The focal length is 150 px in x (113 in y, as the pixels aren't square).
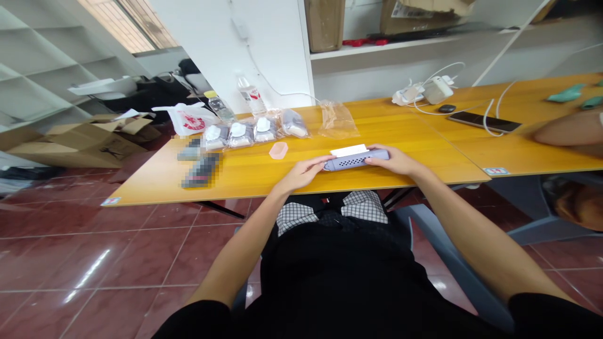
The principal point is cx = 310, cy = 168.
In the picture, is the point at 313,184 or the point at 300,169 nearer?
the point at 300,169

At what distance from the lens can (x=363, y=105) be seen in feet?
2.226

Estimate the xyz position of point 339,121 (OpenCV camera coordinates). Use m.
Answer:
(0.103, -0.218, 0.530)

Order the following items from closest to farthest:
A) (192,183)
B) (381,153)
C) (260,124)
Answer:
(381,153), (192,183), (260,124)

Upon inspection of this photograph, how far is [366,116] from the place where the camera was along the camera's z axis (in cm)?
59.3

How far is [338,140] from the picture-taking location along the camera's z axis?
51.1 centimetres

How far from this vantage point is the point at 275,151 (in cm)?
46.7

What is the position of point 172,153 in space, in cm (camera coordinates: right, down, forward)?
(-51.4, -7.4, 56.6)

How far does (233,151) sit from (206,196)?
0.218 metres

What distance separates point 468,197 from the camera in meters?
1.150

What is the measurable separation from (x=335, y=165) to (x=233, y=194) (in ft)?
0.957

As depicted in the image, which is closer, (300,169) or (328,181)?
(300,169)

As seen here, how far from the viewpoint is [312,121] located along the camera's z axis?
0.703 metres

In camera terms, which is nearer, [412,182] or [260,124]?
[412,182]

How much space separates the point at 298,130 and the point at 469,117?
27.67 inches

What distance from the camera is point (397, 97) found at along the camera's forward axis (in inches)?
24.12

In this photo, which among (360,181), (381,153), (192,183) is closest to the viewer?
(381,153)

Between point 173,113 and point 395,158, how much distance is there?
0.829 m

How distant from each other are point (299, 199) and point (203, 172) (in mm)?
347

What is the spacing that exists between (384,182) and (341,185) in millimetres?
105

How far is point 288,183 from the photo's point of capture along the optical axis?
1.098 feet

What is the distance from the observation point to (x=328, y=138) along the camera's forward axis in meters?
0.518

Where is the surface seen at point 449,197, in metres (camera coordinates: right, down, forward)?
(0.273, 0.077, 0.294)
